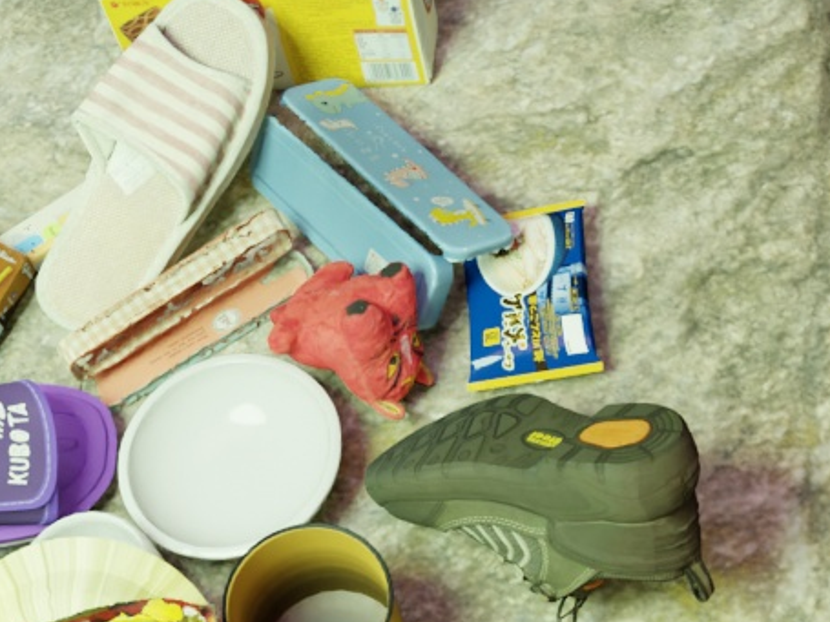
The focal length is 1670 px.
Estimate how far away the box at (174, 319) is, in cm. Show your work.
Edges: (81, 380), (296, 238)
Real size ≈ 17.9 cm
Size in the image = √((296 - 81)² + (380 - 238)²) = 258 px
Depth = focal length · real size / size in the image = 1670 · 17.9 / 258 = 115.9 cm
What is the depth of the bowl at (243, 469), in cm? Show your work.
Edges: (119, 453), (342, 453)
Real size ≈ 14.7 cm
Size in the image = 342 - 119 = 223 px
Depth = focal length · real size / size in the image = 1670 · 14.7 / 223 = 110.1 cm
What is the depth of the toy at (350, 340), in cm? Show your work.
Edges: (267, 342), (421, 343)
Real size ≈ 10.3 cm
Size in the image = √((421 - 267)² + (343 - 342)²) = 154 px
Depth = focal length · real size / size in the image = 1670 · 10.3 / 154 = 111.7 cm
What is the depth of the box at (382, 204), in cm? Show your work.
Edges: (266, 118), (452, 286)
Real size ≈ 17.4 cm
Size in the image = √((452 - 266)² + (286 - 118)²) = 251 px
Depth = focal length · real size / size in the image = 1670 · 17.4 / 251 = 115.8 cm
